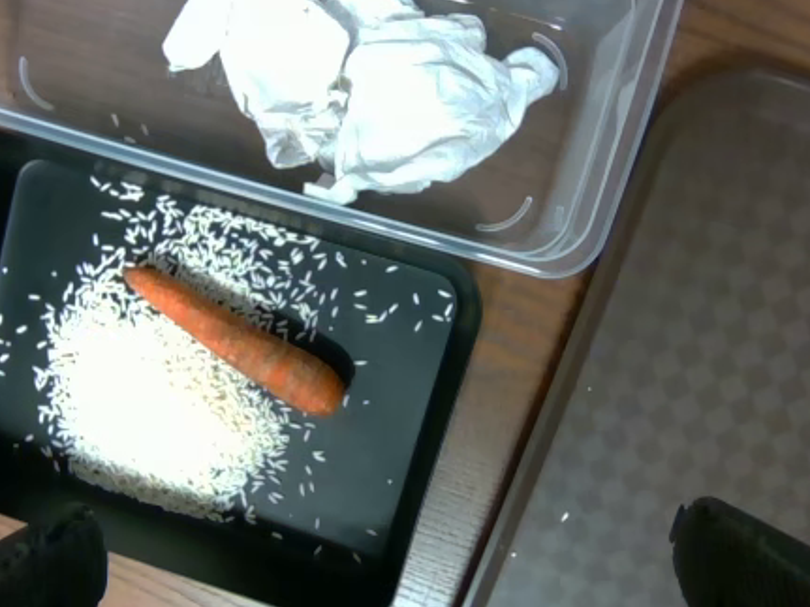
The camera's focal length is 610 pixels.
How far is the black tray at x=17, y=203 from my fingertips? 12.8 inches
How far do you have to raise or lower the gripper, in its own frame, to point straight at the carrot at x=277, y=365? down: 3.2 inches
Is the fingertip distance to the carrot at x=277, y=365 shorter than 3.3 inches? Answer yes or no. no
